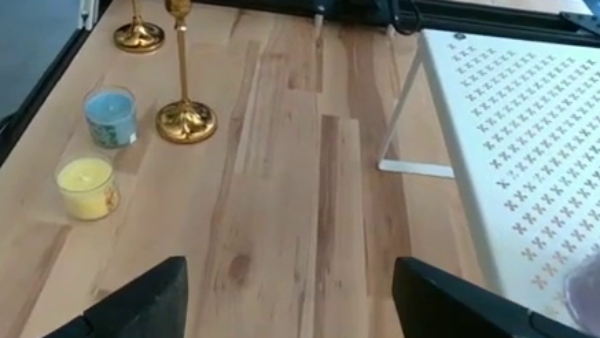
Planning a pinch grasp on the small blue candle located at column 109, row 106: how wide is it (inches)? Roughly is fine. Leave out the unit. 2
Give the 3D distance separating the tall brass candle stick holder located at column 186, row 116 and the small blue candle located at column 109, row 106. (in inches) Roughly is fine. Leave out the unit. 3
